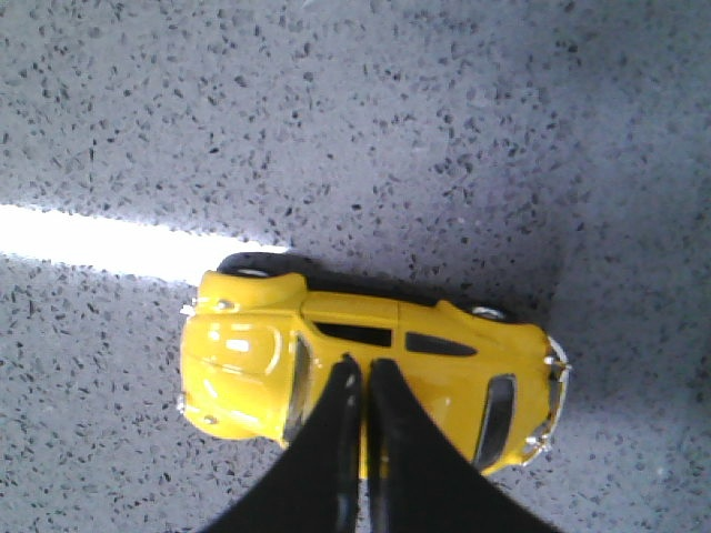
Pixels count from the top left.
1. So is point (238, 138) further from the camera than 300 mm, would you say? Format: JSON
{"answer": false}
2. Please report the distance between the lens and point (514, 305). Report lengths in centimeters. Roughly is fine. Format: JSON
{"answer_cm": 17}
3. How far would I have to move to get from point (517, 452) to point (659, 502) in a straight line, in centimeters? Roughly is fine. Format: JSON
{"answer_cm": 7}
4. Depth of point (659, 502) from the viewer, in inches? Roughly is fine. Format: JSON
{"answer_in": 7}
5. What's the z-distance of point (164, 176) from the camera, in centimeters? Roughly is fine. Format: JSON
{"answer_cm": 16}
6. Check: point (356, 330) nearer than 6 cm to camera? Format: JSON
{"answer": false}
